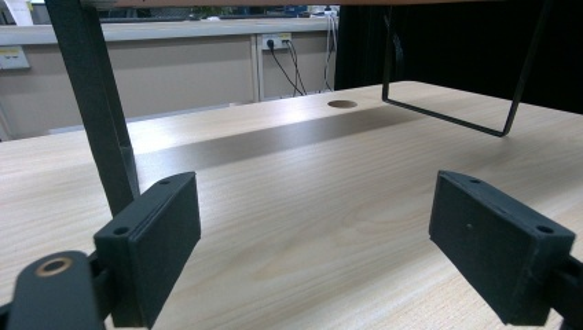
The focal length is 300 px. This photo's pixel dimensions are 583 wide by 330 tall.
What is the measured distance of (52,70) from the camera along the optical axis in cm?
113.1

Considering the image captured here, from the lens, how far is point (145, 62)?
1238mm

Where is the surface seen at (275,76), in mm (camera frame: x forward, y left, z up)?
(1514, 81, 455)

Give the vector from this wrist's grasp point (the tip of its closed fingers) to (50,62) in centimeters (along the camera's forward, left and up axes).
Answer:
(100.4, 92.1, 39.8)

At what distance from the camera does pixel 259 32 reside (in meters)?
1.360

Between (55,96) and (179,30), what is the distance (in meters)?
0.552

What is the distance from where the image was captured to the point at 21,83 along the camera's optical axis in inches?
43.79

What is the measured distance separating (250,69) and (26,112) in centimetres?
92.1

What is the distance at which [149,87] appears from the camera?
1287 millimetres

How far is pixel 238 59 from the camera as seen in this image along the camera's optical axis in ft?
4.580

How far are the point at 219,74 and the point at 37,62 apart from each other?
26.49 inches

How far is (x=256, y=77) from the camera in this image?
1.461m

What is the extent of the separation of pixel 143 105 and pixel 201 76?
0.928ft

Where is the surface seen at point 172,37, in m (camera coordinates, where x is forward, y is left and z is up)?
(1.235, 0.495, 0.533)

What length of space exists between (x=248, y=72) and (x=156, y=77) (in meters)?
0.414

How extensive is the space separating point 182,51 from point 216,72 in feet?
0.556

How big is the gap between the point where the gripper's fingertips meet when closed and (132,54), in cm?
135.7

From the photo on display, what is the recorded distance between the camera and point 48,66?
112.2 centimetres

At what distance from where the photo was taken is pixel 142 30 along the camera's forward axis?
3.876 ft

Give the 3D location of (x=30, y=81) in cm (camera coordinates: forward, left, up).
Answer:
(112.0, 98.5, 31.8)
